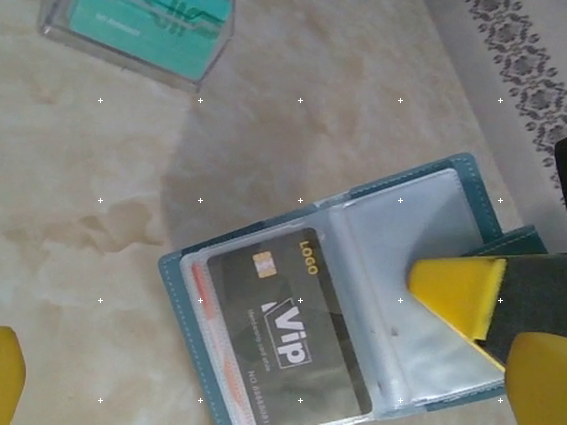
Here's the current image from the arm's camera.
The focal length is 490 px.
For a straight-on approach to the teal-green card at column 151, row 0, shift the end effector seven centimetres to the left and four centimetres up.
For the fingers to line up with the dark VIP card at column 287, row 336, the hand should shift one centimetre to the right.
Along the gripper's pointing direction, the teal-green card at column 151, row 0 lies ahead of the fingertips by twenty-three centimetres.
